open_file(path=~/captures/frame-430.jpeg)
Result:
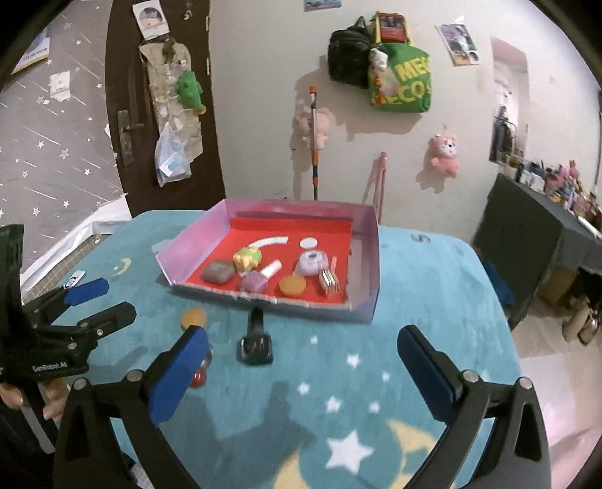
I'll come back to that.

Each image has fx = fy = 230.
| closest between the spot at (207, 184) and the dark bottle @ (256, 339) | the dark bottle @ (256, 339) |
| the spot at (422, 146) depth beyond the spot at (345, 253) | 67.0 cm |
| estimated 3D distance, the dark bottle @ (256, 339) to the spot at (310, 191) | 130.0 cm |
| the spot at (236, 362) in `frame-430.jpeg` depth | 24.3 cm |
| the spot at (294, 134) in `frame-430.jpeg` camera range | 122.6 cm |
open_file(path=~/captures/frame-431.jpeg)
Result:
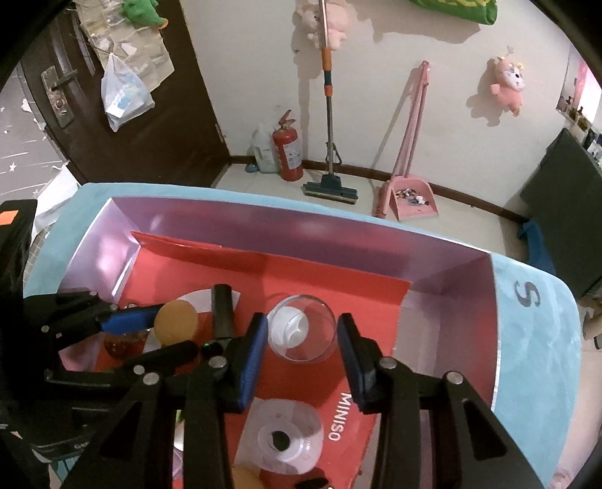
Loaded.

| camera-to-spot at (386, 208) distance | 105.3 cm |
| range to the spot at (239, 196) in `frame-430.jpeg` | 157.0 cm |
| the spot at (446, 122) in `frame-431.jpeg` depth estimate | 74.5 cm |
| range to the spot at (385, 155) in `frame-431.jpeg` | 105.0 cm |
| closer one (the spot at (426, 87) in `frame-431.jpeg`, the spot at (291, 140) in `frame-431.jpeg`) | the spot at (426, 87) in `frame-431.jpeg` |
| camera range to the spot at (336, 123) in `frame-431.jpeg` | 97.4 cm |
